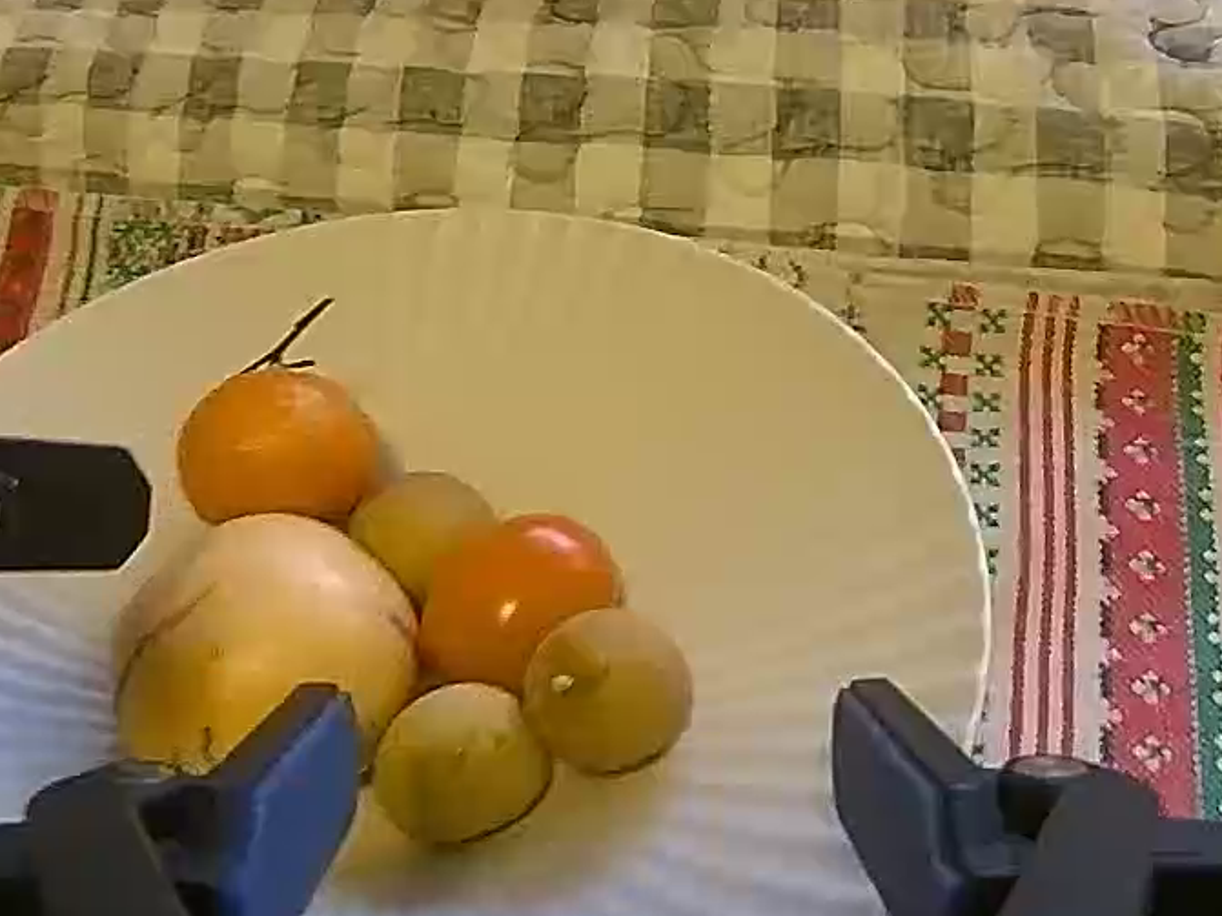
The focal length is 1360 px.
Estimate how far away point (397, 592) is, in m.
0.226
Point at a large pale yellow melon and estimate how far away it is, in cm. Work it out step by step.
Position in the image: (268, 636)
Endpoints: (121, 666), (410, 601)
Apparent span = sqrt((410 - 121)**2 + (666 - 601)**2) = 296 px
Actual span ~ 5.0 cm
Distance from the camera = focal length * actual span / apparent span = 1360 * 5.0 / 296 = 23.0 cm
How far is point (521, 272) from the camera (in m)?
0.284
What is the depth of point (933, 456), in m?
0.225
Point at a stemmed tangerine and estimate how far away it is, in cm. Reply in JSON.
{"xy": [279, 443], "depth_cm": 24.4}
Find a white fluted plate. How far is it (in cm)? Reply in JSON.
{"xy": [787, 434], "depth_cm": 24.4}
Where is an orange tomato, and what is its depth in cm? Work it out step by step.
Position in the image: (516, 596)
Endpoints: (426, 667), (589, 530)
Apparent span = sqrt((589 - 426)**2 + (667 - 530)**2) = 213 px
Actual span ~ 3.6 cm
Distance from the camera = focal length * actual span / apparent span = 1360 * 3.6 / 213 = 23.0 cm
